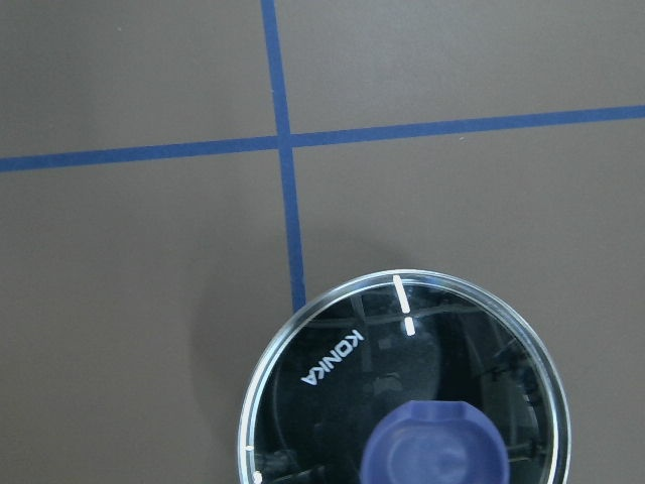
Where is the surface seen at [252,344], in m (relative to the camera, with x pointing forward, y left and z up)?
(0.331, 0.050, -0.071)

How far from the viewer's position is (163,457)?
0.321 meters

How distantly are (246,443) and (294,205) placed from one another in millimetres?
163

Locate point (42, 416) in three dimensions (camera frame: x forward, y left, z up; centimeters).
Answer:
(31.8, 19.1, -11.8)

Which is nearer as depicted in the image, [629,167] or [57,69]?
[57,69]

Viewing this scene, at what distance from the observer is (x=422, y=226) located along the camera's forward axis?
1.141 feet

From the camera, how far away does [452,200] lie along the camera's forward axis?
1.152 feet

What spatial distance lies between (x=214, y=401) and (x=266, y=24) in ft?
0.913

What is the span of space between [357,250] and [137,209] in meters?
0.160

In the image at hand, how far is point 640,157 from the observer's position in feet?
1.196

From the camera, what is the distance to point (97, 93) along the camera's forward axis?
0.339 meters

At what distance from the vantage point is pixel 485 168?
1.165 feet

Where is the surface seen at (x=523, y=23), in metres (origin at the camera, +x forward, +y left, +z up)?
(0.367, -0.158, 0.173)

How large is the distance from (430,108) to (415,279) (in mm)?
153

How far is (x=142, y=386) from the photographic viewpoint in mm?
324

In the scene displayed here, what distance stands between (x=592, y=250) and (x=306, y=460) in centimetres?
26.0

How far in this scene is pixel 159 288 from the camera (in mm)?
330

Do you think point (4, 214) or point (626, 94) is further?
point (626, 94)

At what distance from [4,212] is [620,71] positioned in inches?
18.72

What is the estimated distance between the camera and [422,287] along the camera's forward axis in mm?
273

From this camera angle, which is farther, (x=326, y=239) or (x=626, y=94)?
(x=626, y=94)
